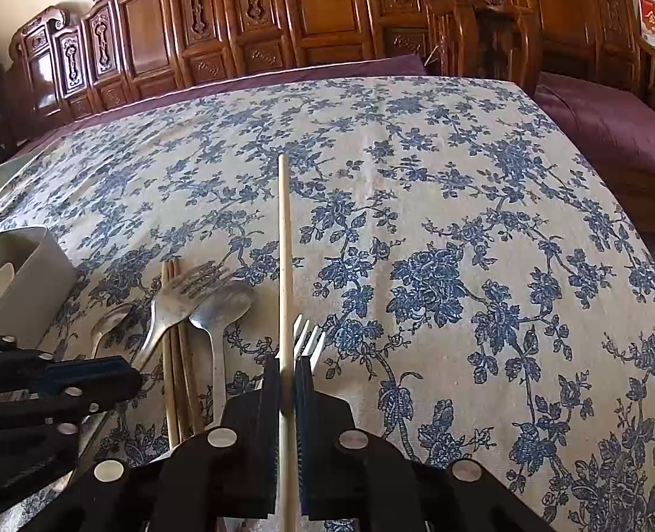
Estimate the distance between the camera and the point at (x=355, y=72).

Around 94.5 centimetres.

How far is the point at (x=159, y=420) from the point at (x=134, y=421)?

Around 1.6 centimetres.

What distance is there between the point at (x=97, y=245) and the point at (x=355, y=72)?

Around 89.8 centimetres.

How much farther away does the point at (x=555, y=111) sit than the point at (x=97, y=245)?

Around 30.2 centimetres.

